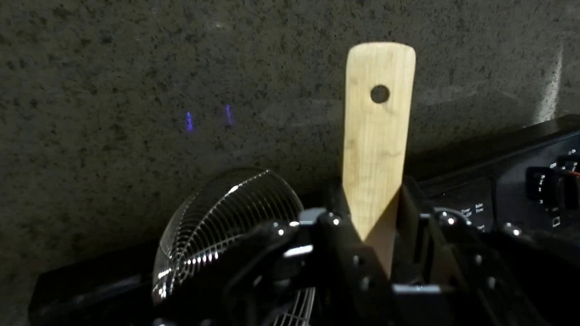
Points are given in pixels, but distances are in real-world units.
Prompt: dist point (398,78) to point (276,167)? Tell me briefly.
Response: The distance separating point (398,78) and point (276,167) is roughly 31.8 centimetres.

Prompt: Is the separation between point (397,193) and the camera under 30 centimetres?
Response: yes

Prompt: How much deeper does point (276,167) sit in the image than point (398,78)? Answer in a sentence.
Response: The distance from the camera to point (276,167) exceeds that to point (398,78) by 31.1 centimetres.

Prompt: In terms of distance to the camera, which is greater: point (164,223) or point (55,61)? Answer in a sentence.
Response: Between point (55,61) and point (164,223), the one that lies farther from the camera is point (164,223).

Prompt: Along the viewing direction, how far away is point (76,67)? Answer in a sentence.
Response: The distance between the camera and point (76,67) comes out to 32.7 centimetres.

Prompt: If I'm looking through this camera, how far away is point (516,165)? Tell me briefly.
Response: The depth of point (516,165) is 50.1 centimetres.

